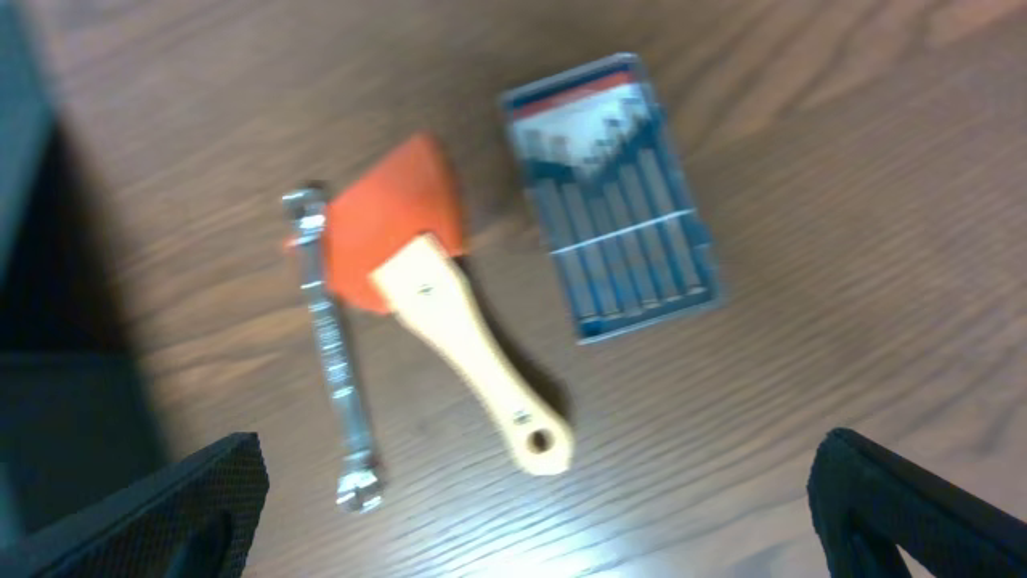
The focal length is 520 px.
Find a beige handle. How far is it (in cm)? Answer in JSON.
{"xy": [422, 283], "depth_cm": 25.3}
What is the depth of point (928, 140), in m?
0.252
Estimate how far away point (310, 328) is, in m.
0.275
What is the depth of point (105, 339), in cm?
28.7
